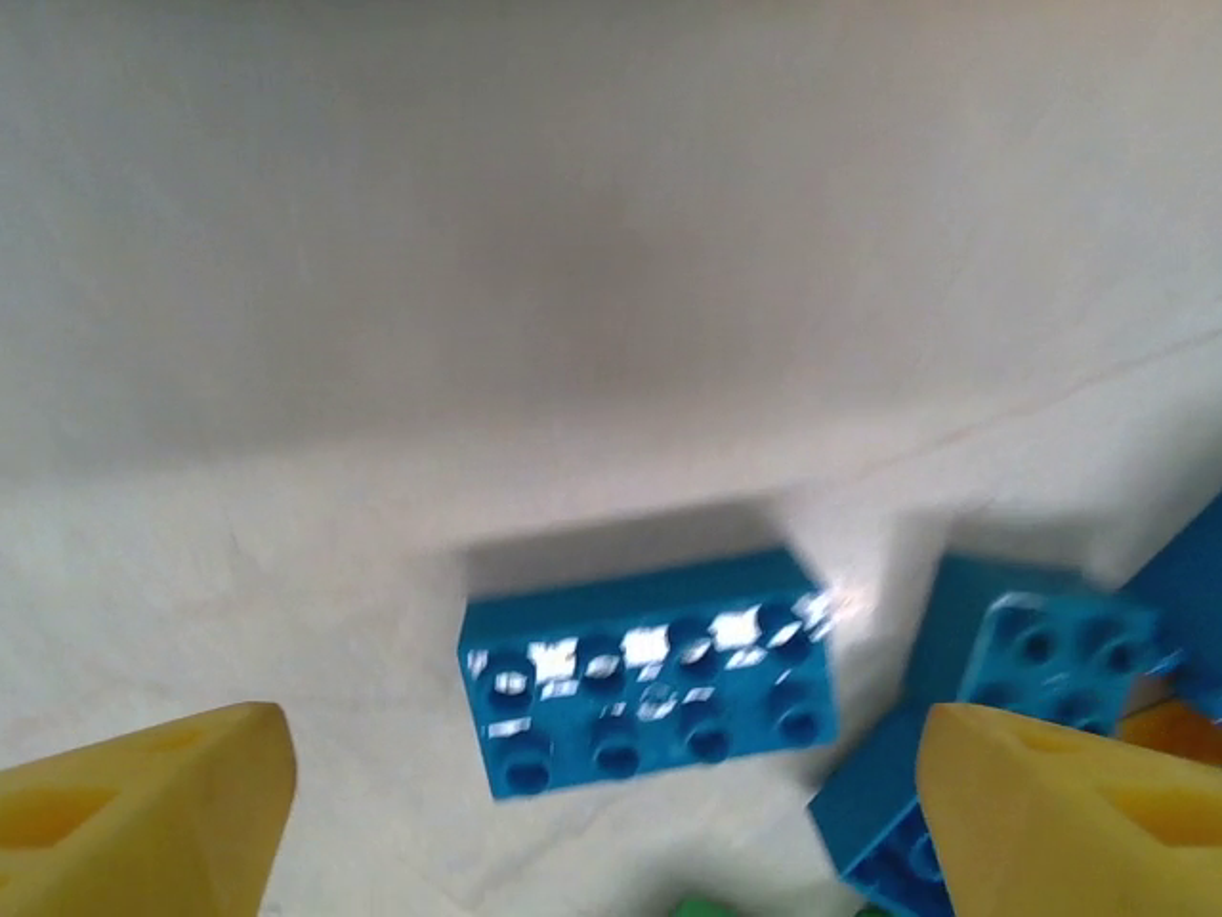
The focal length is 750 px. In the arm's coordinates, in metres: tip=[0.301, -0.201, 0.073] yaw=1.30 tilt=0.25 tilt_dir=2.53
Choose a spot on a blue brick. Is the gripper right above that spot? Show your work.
Blue brick: pixel (613, 679)
Where the gripper would land: (586, 621)
Error right in the picture ≈ 0.005 m
Error up in the picture ≈ -0.011 m
Picture right, in the arm's axes = (cos(yaw), sin(yaw)) = (cos(1.30), sin(1.30)) = (0.267, 0.964)
Picture up, in the arm's axes = (-sin(yaw), cos(yaw)) = (-0.964, 0.267)
Move = error right × picture right + error up × picture up = 0.005 × (0.267, 0.964) + (-0.011) × (-0.964, 0.267) = (0.012, 0.002) m
New position = tip + move = (0.301, -0.201) + (0.012, 0.002) = (0.313, -0.199) m
Length of the move = √(0.012² + 0.002²) = 0.012 m
Lined up (within 0.02 m)? 0.012 < 0.02, so yes
